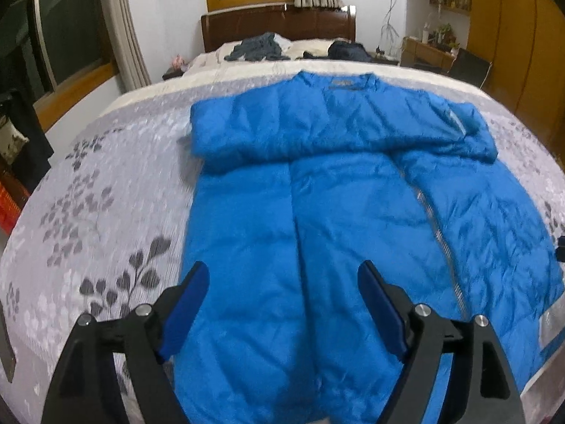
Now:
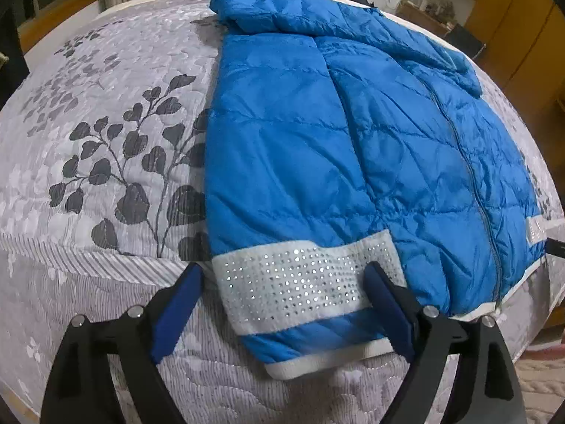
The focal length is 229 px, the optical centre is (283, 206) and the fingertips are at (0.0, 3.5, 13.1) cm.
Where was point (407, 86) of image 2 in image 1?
[394, 217]
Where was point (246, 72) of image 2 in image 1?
[207, 251]
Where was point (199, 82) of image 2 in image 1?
[173, 250]
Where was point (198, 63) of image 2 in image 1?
[174, 218]
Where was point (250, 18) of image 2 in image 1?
[217, 156]
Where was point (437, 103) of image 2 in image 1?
[434, 222]
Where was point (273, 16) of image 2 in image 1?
[239, 150]
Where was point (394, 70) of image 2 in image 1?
[380, 194]
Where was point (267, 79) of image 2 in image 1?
[225, 261]
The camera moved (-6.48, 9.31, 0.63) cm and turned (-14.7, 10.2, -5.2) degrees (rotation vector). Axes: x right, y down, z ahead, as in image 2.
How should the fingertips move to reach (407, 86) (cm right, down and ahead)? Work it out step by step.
In image 1: (394, 217)
Lens distortion: too large to triangulate
Depth ≈ 18.8 cm
Right of the camera ≈ 12.9 cm
Down from the camera ≈ -12.5 cm
Offset = (right, down, depth) - fingertips = (12.9, -12.5, 18.8) - (0.0, 3.5, 13.1) = (12.9, -16.0, 5.7) cm
If I closed now, would that point be between the fingertips? no
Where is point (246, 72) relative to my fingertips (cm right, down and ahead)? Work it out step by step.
In image 1: (207, 251)
Lens distortion: too large to triangulate
Depth ≈ 15.7 cm
Right of the camera ≈ -3.0 cm
Down from the camera ≈ -10.6 cm
Offset = (right, down, depth) - fingertips = (-3.0, -10.6, 15.7) - (0.0, 3.5, 13.1) = (-3.0, -14.1, 2.6) cm
If I closed now, would that point be between the fingertips? no
